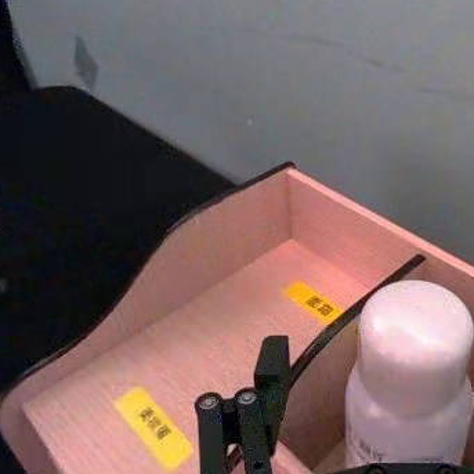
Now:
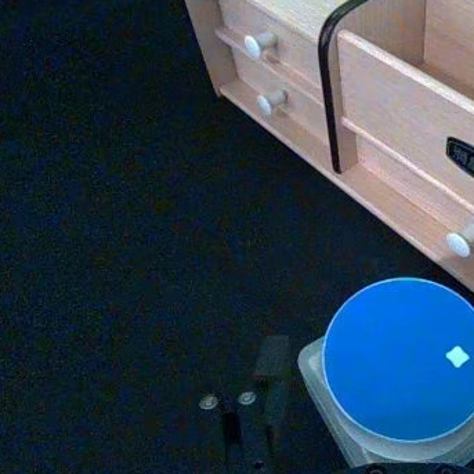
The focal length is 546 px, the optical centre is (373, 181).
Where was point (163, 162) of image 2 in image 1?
out of view
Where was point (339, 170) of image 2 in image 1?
out of view
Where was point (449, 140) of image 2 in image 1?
out of view
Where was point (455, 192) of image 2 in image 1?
out of view
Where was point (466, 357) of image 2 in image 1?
out of view
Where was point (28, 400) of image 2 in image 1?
out of view
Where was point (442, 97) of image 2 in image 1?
out of view
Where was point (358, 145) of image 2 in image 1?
out of view
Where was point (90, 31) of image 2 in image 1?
out of view
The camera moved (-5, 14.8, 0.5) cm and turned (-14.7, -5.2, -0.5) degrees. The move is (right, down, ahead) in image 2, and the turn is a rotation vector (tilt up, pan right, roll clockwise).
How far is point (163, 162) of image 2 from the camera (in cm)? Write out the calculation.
In image 1: out of view, so can't triangulate
Depth by eye ~ 30.7 cm
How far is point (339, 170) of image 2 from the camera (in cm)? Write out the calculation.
In image 1: out of view, so can't triangulate
Depth by eye ~ 28.5 cm
